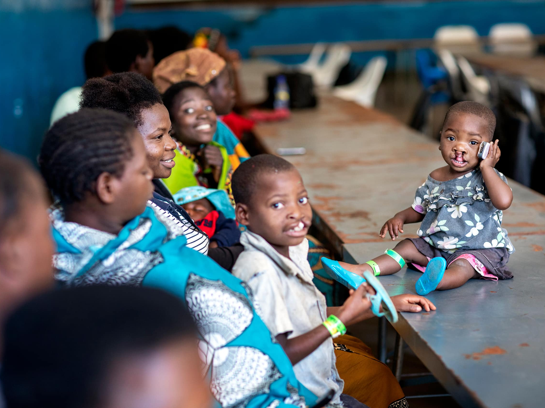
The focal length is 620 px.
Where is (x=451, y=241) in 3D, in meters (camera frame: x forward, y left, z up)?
(1.71, -0.50, -0.10)

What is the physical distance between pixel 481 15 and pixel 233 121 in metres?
9.04

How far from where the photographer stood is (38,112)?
4.17 meters

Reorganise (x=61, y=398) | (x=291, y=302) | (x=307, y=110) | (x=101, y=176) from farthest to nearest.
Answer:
(x=307, y=110) → (x=291, y=302) → (x=101, y=176) → (x=61, y=398)

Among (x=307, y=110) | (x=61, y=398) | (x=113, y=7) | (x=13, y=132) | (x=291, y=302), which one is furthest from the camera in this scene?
(x=113, y=7)

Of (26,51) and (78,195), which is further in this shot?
(26,51)

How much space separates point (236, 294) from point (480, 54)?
7615 millimetres

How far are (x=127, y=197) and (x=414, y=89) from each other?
10.3 m

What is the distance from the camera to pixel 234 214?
2244 millimetres

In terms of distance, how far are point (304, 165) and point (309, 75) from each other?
198 cm

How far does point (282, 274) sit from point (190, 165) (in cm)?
104

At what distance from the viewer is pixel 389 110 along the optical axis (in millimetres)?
9709

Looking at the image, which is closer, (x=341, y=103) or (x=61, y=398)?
(x=61, y=398)

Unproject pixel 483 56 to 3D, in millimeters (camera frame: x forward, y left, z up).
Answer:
(7736, -2649, 1856)

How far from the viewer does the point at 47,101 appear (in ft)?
14.7

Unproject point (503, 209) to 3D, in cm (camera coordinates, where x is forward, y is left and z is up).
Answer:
(172, -64, -2)

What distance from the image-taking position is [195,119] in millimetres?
2399

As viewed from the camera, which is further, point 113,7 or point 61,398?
point 113,7

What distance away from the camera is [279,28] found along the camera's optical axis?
1140 cm

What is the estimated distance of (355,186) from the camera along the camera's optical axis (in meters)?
2.73

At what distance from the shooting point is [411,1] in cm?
1136

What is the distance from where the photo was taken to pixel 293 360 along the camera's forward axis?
129 cm

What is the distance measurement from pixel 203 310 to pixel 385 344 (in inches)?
53.4
